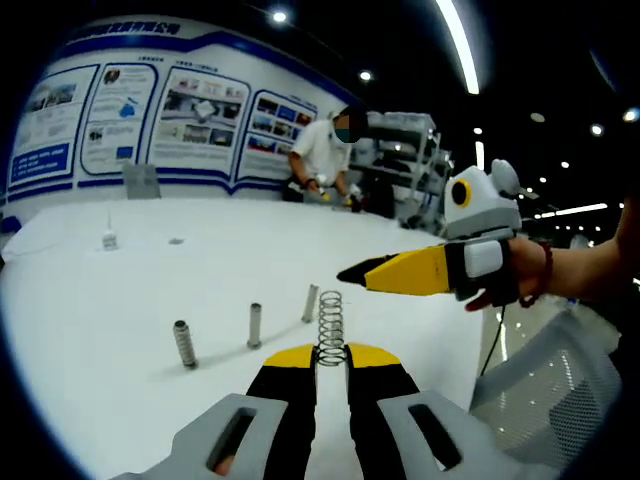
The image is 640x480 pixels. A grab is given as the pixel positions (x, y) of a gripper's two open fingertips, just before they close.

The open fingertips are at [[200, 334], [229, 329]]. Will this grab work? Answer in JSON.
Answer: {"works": false, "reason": "misses"}

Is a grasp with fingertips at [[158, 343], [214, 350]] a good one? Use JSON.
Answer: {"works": true}

